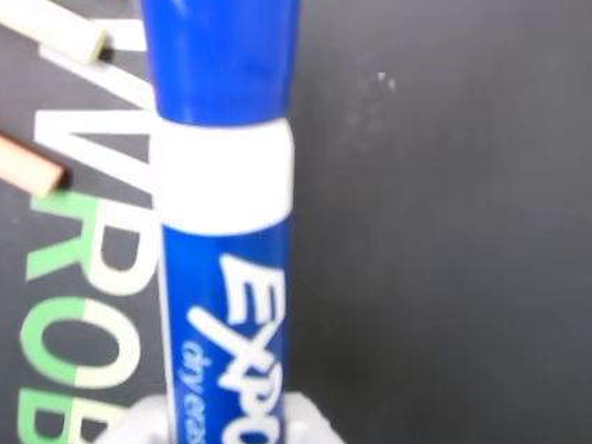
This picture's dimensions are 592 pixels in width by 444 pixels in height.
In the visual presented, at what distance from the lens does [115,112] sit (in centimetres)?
12.1

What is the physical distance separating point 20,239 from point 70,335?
0.124 feet

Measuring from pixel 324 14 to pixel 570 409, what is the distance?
0.534ft

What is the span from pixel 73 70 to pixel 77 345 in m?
0.092

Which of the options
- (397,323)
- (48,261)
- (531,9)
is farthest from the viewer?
(397,323)

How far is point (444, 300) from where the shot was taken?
6.25 inches

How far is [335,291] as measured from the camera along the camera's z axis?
0.506ft

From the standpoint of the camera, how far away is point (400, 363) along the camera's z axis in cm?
17.0

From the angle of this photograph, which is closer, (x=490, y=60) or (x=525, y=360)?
(x=490, y=60)

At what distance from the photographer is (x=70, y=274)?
0.475 feet

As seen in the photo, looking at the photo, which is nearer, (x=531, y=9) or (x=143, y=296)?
(x=531, y=9)

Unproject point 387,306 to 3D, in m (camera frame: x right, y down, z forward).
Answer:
(0.028, 0.026, 0.158)

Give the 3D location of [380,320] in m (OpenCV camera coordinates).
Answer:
(0.027, 0.031, 0.161)

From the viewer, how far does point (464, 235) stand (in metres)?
0.147

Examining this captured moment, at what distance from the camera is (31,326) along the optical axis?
0.502ft

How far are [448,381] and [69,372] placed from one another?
130 mm

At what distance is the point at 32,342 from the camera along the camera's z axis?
15.6 cm

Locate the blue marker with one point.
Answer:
(221, 172)
